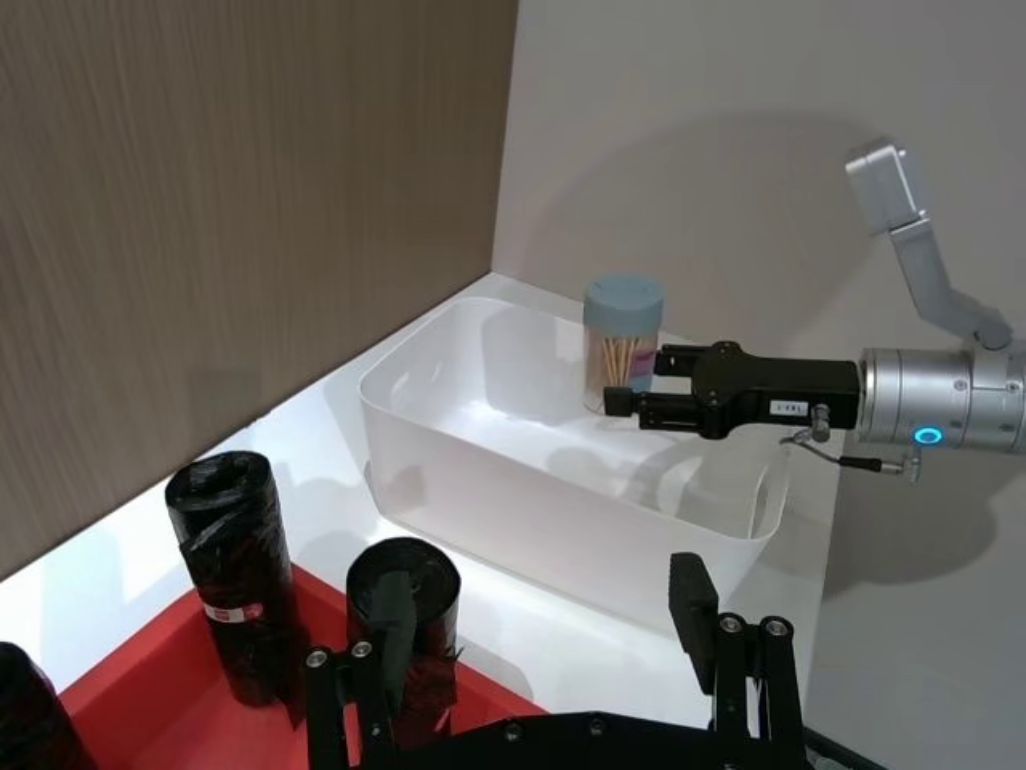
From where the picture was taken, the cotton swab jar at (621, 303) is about 38.9 cm away.
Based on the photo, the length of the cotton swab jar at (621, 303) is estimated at 7.2 cm.
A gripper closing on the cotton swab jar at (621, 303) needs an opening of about 4.5 cm.
